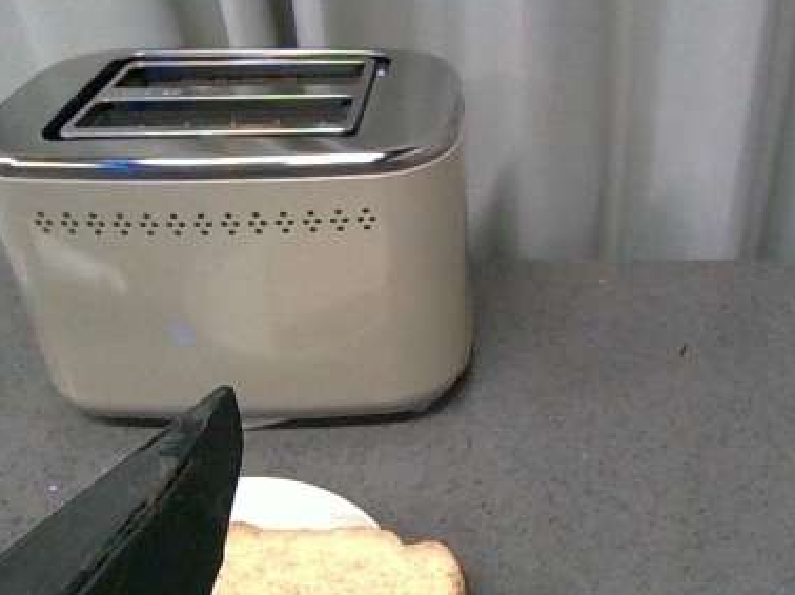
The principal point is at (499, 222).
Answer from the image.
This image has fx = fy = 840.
Give me the position of the toaster, taking the gripper's closed fingertip point as the reference, in cm along the camera axes (x forward, y left, z up). (30.7, 14.4, 2.5)
